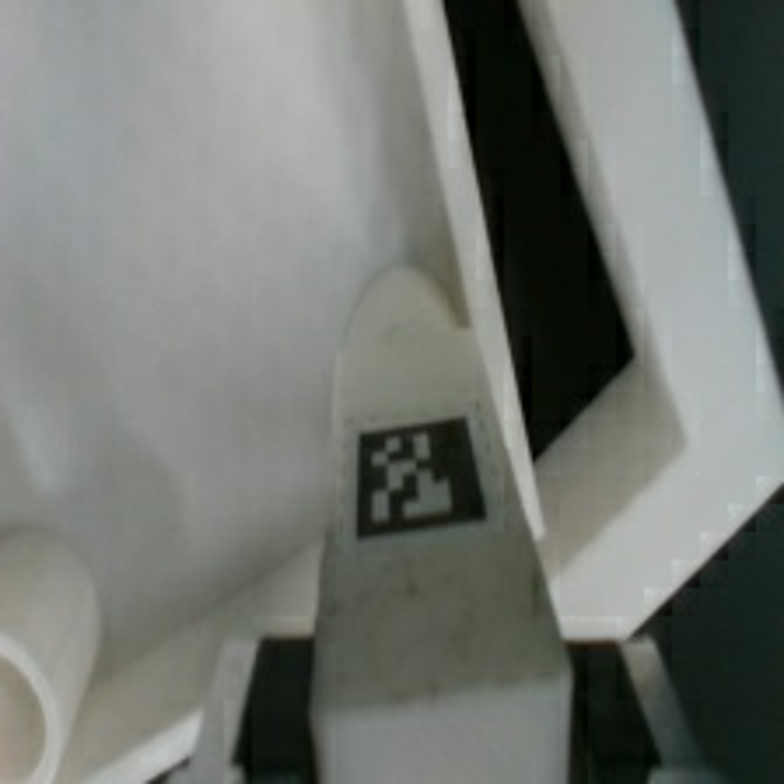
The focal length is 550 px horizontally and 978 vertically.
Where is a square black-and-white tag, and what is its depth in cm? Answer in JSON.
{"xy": [411, 477], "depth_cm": 8.5}
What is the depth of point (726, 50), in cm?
13.6
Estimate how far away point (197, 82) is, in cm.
13.2
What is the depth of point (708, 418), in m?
0.127
